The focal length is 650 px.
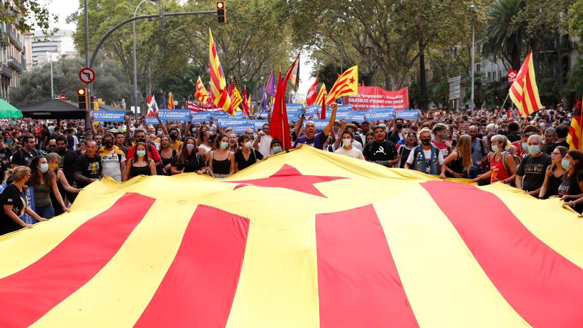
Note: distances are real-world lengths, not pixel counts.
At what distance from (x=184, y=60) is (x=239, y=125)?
39.6 meters

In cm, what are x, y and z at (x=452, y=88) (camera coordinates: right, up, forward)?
(678, 320, 2745)

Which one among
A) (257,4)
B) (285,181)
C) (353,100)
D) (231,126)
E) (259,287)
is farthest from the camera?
(257,4)

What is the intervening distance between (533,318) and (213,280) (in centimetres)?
268

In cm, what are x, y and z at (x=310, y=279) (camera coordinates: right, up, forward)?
(16, -98, 555)

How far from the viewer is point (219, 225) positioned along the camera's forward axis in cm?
649

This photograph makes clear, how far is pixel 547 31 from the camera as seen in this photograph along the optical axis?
5325 centimetres

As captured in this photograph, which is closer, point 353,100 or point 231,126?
point 231,126

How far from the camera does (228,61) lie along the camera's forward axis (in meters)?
50.4

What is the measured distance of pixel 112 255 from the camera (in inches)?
252

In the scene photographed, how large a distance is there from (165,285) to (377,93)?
17.8 metres

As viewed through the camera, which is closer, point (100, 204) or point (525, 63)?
point (100, 204)

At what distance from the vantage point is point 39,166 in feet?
29.5

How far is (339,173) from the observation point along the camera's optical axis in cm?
846

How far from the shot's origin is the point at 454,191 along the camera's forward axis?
7289mm

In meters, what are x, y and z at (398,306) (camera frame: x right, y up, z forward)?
(0.86, -1.15, 5.23)

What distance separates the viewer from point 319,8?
3716 centimetres

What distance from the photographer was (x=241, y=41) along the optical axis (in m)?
49.2

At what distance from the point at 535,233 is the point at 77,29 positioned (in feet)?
224

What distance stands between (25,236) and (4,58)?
7001 cm

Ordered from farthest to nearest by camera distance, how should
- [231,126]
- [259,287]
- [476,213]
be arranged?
[231,126] → [476,213] → [259,287]

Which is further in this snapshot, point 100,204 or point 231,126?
point 231,126

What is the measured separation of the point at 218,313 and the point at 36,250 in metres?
2.63
